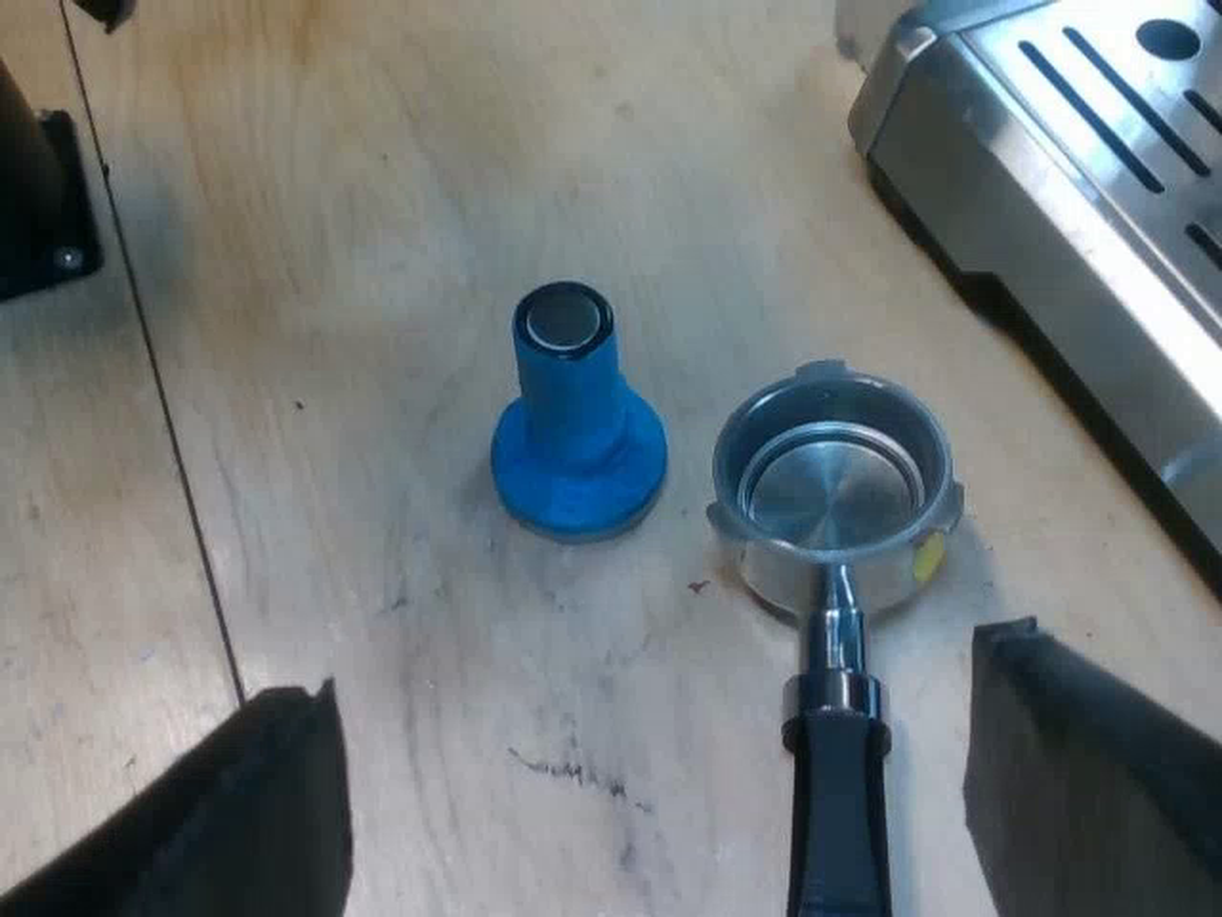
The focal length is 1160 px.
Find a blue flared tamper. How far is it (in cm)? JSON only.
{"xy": [573, 430], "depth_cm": 30.1}
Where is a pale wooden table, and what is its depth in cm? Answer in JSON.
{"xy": [382, 230], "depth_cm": 39.3}
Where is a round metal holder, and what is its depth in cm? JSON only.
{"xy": [835, 488], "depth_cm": 31.2}
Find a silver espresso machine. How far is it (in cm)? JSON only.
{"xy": [1070, 172], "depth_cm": 32.1}
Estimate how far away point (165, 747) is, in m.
0.302
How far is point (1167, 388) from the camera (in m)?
0.296
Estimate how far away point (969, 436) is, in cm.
34.4
